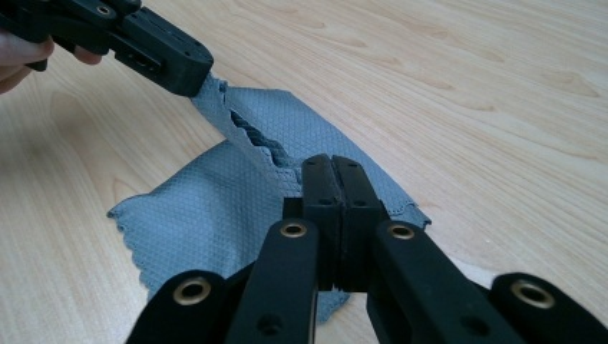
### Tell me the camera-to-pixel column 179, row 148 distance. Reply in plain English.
I'd estimate 22 centimetres.

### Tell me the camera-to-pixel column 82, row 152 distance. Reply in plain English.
I'd estimate 22 centimetres.

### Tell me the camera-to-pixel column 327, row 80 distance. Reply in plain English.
I'd estimate 25 centimetres.

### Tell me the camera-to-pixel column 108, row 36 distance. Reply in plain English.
I'd estimate 14 centimetres.

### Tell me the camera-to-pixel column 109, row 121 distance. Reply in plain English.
I'd estimate 24 centimetres.

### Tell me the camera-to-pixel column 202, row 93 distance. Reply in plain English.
I'd estimate 16 centimetres.

